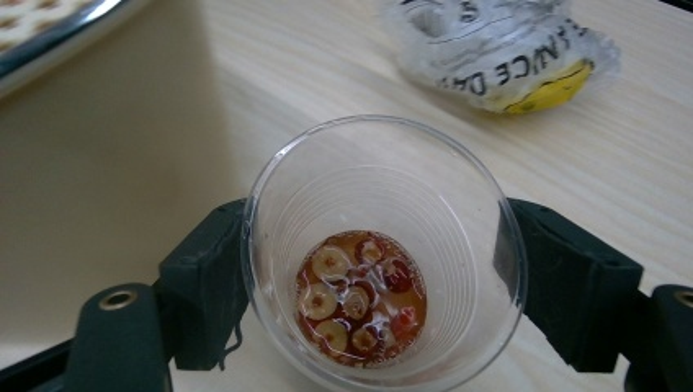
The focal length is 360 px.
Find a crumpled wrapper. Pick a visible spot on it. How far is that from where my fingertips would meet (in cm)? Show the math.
Where the fingertips would meet: at (373, 223), depth ~ 11.2 cm
Crumpled wrapper: at (499, 53), depth ~ 18.6 cm
Forward = object depth - fingertip depth = 18.6 - 11.2 = 7.4 cm
Right of the fingertips ~ 7.2 cm
Down from the fingertips ~ -8.4 cm
Distance = sqrt(forward**2 + right**2 + down**2) = sqrt(7.4**2 + 7.2**2 + (-8.4)**2) = 13.3 cm
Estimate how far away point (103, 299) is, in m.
0.063
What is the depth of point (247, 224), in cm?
8.8
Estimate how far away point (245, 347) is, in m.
0.158
